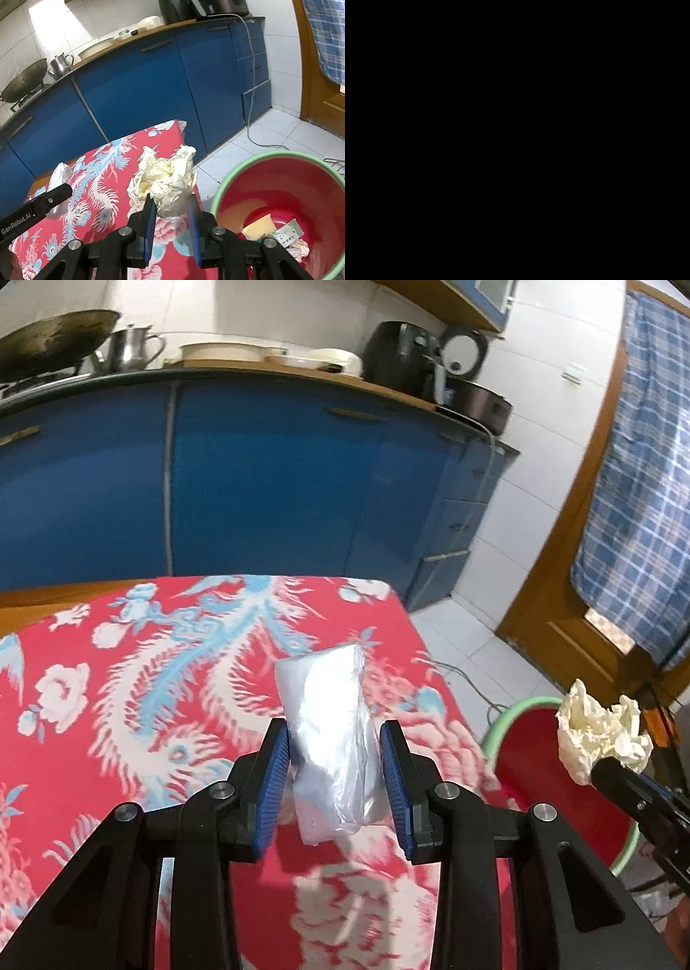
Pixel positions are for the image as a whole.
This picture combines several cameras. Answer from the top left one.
Given the crumpled cream paper wad seen at 163,186 and the tiled floor seen at 277,136, return the one farther from the camera.
(A) the tiled floor (B) the crumpled cream paper wad
Answer: A
What is the distance between the camera and the spot at 267,119?
(A) 169.1 centimetres (B) 119.2 centimetres (C) 84.1 centimetres (D) 59.3 centimetres
Answer: B
camera to the spot at 227,182 distance pls
(A) 15.8 centimetres (B) 69.8 centimetres (C) 42.6 centimetres (D) 25.9 centimetres
Answer: D
how about the spot at 145,273, is it farther than 30 centimetres from the camera
(A) Yes (B) No
Answer: B
Between the crumpled cream paper wad seen at 163,186 and the spot at 145,273, how far is it?
(A) 14.5 centimetres (B) 7.8 centimetres
Answer: A
Which is nearer to us in this shot, the spot at 184,24 or the spot at 41,216?
(A) the spot at 41,216 (B) the spot at 184,24
Answer: A
